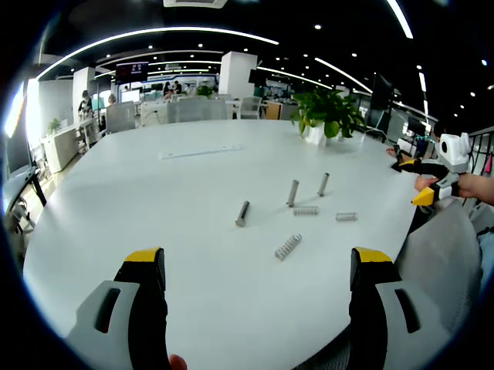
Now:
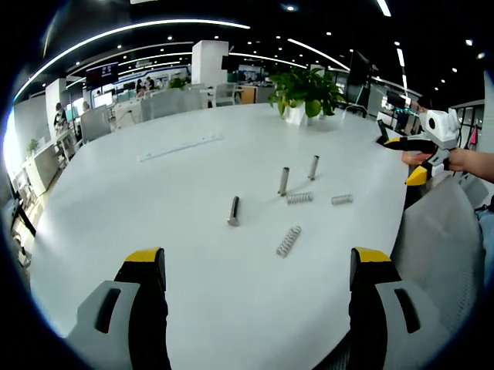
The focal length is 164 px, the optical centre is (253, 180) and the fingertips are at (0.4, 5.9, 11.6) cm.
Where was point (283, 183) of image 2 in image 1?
[292, 195]
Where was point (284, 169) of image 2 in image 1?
[294, 182]
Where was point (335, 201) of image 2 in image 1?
[339, 217]
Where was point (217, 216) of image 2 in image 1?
[225, 219]
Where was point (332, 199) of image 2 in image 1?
[337, 215]
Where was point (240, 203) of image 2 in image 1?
[249, 207]
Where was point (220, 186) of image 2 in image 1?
[233, 191]
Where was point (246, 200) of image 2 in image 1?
[255, 207]
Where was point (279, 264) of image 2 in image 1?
[278, 267]
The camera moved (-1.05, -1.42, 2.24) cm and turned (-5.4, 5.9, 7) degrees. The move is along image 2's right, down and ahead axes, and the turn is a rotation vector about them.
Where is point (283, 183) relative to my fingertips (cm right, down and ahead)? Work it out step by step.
In image 1: (292, 195)
Lens distortion: small
With the camera's turn undone = (292, 195) rotated by (5.4, -5.9, -7) degrees = (275, 176)
Disparity in x = 275 − 283 = -8 px, too small to triangulate
Estimated depth ≈ 29.4 cm
Right of the camera ≈ 5.4 cm
Down from the camera ≈ 0.7 cm
Offset = (right, down, depth) − fingertips = (5.4, 0.7, 29.4) − (0.4, 5.9, 11.6) = (5.0, -5.2, 17.8) cm
Between the fingers? no
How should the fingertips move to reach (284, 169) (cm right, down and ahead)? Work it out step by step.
In image 1: (294, 182)
Lens distortion: small
With the camera's turn undone = (294, 182) rotated by (5.4, -5.9, -7) degrees = (276, 163)
Disparity in x = 276 − 284 = -8 px, too small to triangulate
Estimated depth ≈ 27.9 cm
Right of the camera ≈ 5.3 cm
Down from the camera ≈ -1.7 cm
Offset = (right, down, depth) − fingertips = (5.3, -1.7, 27.9) − (0.4, 5.9, 11.6) = (4.9, -7.6, 16.3) cm
Between the fingers? no
